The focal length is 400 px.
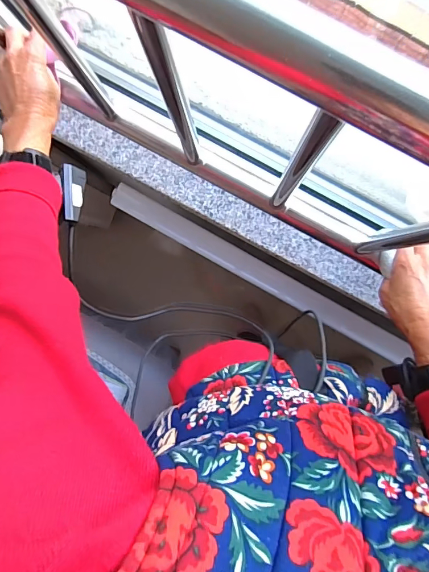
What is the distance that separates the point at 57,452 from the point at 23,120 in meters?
0.366

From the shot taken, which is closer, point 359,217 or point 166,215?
point 359,217

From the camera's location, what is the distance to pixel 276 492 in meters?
0.213

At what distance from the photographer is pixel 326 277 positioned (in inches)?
26.69

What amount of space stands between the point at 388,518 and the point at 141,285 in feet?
4.607

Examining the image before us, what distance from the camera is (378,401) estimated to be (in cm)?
44.2

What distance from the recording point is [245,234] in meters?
0.679

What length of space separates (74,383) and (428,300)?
40.6cm

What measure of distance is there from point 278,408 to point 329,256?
0.422 meters

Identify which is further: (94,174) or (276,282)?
(94,174)

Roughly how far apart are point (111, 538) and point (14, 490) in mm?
51

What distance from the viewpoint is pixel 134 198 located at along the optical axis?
2.521 ft

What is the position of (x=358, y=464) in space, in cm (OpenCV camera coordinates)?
(9.1, 11.3, 25.6)

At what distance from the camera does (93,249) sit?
1323 millimetres

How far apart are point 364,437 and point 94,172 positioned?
3.144 ft

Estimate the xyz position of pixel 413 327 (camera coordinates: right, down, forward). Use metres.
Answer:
(0.226, 0.048, 0.461)

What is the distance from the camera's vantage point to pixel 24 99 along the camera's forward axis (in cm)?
45.1

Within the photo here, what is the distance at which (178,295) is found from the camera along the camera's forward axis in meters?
1.744

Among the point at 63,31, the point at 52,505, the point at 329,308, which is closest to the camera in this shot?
the point at 52,505

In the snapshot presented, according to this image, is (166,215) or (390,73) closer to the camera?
(390,73)

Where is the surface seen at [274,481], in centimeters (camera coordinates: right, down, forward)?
(3.2, 10.6, 21.9)

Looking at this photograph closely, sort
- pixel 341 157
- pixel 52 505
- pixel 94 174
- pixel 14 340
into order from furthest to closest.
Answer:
pixel 94 174 > pixel 341 157 > pixel 14 340 > pixel 52 505

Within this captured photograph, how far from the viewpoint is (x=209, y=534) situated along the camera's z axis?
7.02 inches
